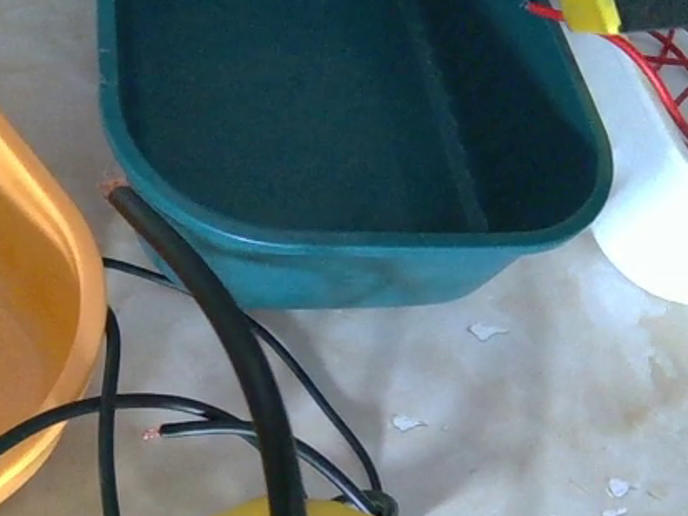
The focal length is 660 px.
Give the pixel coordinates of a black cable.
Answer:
(205,307)

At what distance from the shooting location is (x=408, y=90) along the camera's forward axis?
0.305 metres

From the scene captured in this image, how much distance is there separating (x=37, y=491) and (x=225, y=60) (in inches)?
7.35

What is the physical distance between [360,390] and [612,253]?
130 mm

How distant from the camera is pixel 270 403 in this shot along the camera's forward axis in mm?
63

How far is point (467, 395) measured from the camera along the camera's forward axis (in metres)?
0.238

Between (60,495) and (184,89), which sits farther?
(184,89)

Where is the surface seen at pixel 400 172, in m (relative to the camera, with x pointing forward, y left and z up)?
(0.278, -0.023, 0.035)

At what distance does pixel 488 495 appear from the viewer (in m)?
0.220

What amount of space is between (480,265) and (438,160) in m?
0.094

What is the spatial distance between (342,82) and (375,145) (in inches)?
1.41

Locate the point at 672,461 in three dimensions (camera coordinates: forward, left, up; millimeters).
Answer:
(249, -122, -76)

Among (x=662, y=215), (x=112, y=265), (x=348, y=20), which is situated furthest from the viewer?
(x=348, y=20)

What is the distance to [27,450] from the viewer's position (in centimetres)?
12.7

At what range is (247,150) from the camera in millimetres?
260

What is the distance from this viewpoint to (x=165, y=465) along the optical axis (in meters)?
0.193

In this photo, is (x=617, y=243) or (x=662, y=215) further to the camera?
(x=617, y=243)

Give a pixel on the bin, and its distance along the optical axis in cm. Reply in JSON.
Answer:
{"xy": [335, 245], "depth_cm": 17.2}

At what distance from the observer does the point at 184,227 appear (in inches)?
6.80
